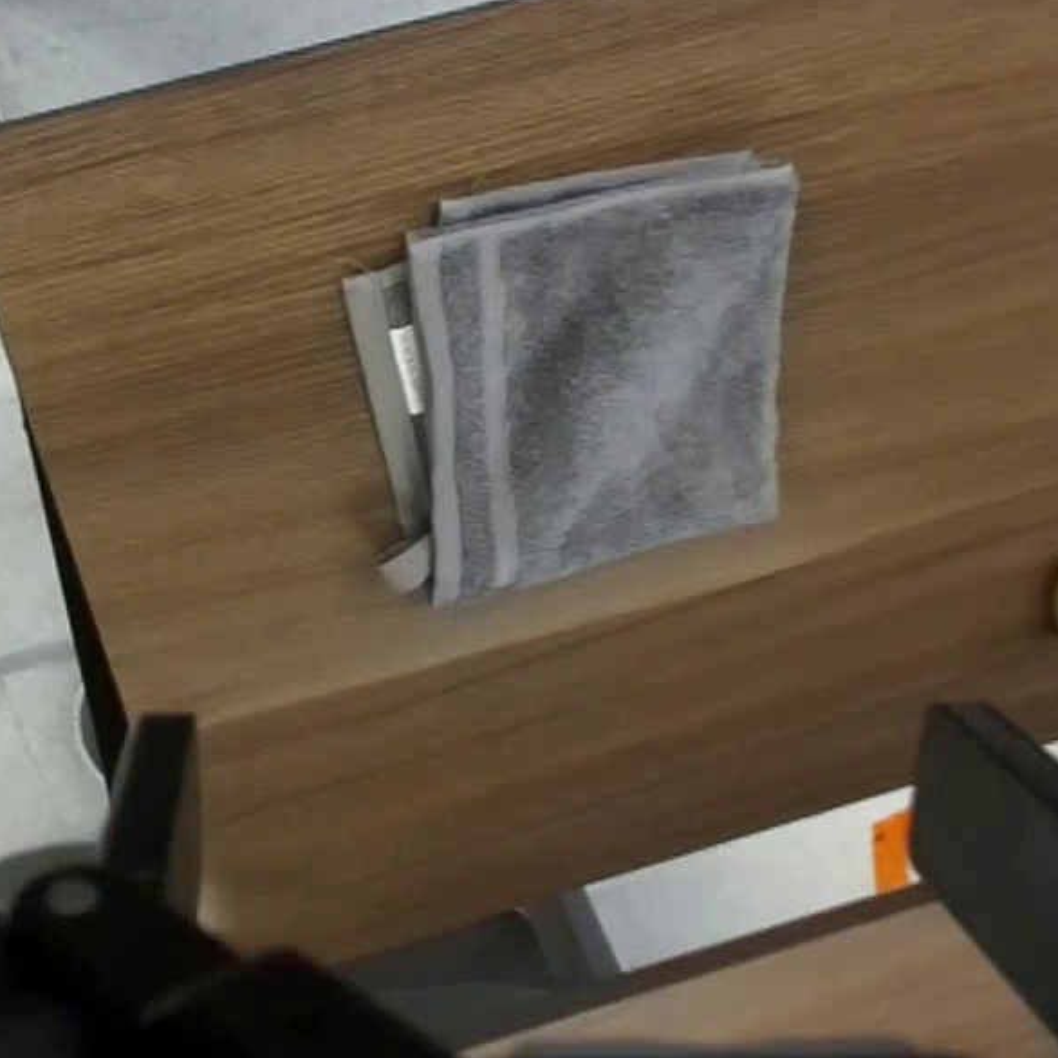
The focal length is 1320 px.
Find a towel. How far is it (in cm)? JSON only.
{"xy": [602, 296], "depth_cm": 56.6}
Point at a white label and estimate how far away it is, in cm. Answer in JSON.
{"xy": [401, 336], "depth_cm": 56.9}
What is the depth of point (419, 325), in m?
0.562
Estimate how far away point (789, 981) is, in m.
0.584
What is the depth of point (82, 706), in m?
1.435
